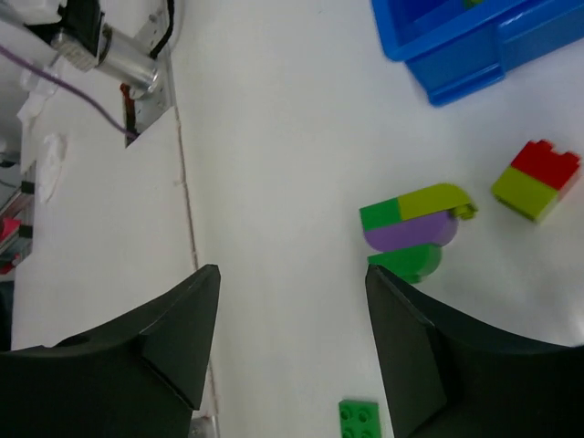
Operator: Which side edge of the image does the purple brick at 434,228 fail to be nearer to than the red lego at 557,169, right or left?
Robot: right
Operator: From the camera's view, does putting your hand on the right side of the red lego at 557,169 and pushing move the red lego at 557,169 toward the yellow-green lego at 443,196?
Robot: yes
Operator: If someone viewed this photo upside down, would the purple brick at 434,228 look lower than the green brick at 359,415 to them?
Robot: yes
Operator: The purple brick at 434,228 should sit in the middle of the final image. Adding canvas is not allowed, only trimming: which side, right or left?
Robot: left
